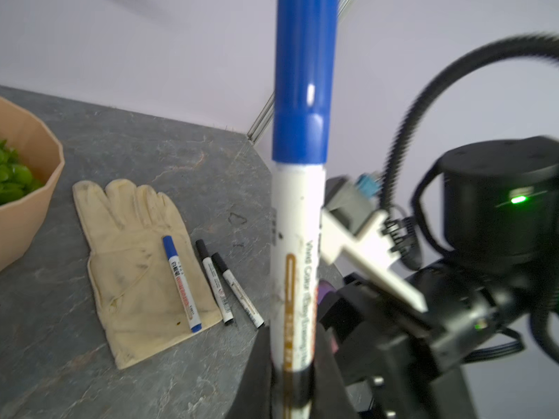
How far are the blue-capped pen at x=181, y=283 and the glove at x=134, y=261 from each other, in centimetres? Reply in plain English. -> The Euclidean distance from the blue-capped pen at x=181, y=283 to the glove at x=134, y=261 measures 6.6 cm.
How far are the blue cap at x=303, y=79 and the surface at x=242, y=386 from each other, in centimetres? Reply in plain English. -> The Euclidean distance from the blue cap at x=303, y=79 to the surface at x=242, y=386 measures 7.6 cm.
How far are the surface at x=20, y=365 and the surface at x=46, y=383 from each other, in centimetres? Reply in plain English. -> The Euclidean distance from the surface at x=20, y=365 to the surface at x=46, y=383 measures 2.6 cm.
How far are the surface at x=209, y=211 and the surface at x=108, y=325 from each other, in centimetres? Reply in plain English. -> The Euclidean distance from the surface at x=209, y=211 to the surface at x=108, y=325 measures 24.3 cm.
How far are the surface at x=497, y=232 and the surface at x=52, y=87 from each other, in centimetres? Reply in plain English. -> The Euclidean distance from the surface at x=497, y=232 to the surface at x=52, y=87 measures 62.0 cm.
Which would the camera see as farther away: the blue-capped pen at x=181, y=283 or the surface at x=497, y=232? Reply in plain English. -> Out of the blue-capped pen at x=181, y=283 and the surface at x=497, y=232, the one further from the camera is the blue-capped pen at x=181, y=283.
